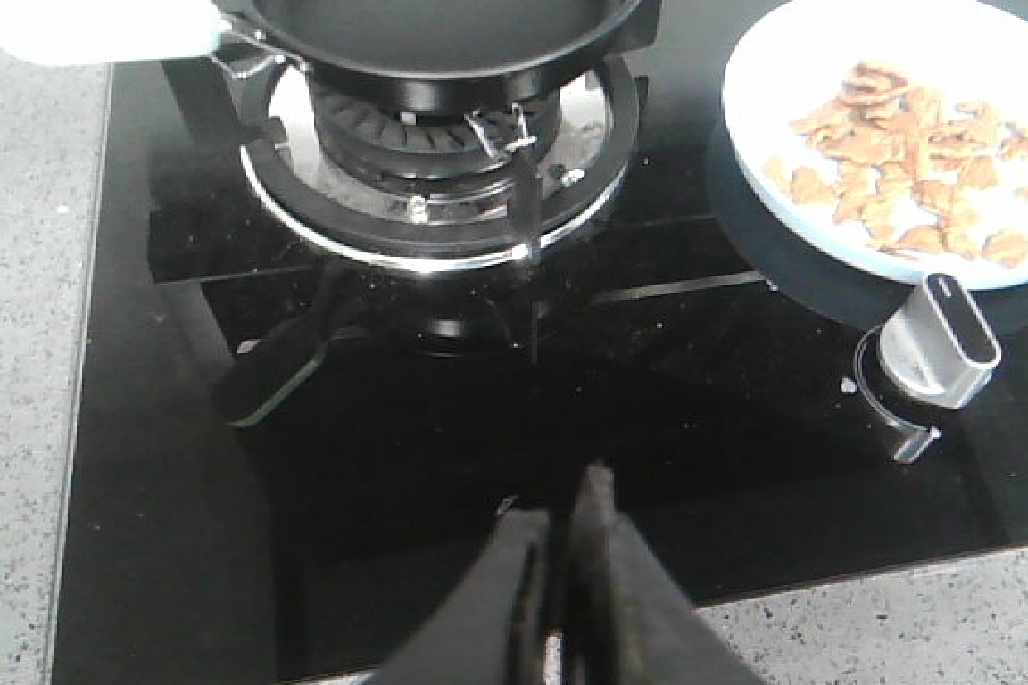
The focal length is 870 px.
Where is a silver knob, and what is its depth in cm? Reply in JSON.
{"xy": [937, 346], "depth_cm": 30.9}
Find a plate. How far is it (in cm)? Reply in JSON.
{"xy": [961, 47], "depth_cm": 43.4}
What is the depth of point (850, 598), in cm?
29.4
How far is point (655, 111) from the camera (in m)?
0.422
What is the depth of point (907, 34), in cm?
44.0
